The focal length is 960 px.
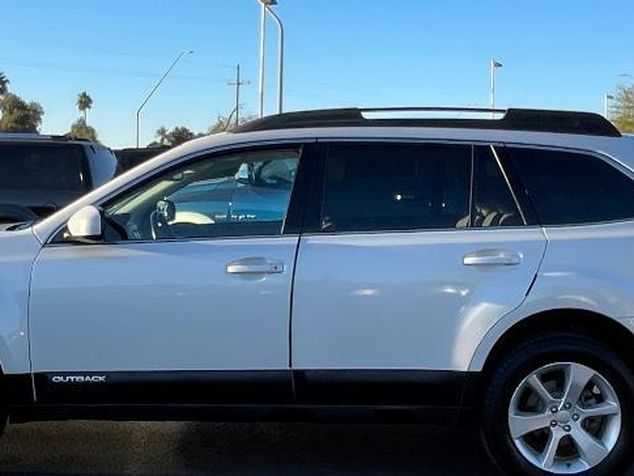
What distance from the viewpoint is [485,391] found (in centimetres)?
473

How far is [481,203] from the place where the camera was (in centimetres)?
484

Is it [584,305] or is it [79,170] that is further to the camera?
[79,170]

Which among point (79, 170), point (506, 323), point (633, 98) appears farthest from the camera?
point (633, 98)

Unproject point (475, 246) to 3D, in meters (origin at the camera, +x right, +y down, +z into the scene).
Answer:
(0.77, 0.04, 4.71)

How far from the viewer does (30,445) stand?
5.56 m

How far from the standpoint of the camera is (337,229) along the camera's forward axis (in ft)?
15.7

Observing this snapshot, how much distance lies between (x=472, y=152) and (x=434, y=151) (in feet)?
0.64

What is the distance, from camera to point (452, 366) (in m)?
4.71

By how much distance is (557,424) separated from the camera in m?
4.77

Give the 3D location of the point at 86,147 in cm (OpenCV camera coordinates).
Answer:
(-253, -100, 1055)

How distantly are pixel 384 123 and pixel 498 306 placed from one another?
1.14 meters

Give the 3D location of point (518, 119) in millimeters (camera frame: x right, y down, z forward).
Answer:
(1074, -632, 5104)

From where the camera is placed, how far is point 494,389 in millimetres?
4691

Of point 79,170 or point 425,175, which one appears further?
point 79,170

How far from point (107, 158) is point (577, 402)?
729cm

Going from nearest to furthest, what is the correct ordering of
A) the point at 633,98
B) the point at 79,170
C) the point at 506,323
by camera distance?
the point at 506,323
the point at 79,170
the point at 633,98

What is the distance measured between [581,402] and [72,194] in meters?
6.87

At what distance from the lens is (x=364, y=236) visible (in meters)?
4.76

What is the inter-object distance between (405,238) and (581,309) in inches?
35.8

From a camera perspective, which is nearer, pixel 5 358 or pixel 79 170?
pixel 5 358

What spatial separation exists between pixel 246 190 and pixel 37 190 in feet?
20.1

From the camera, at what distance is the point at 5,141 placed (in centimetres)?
1066
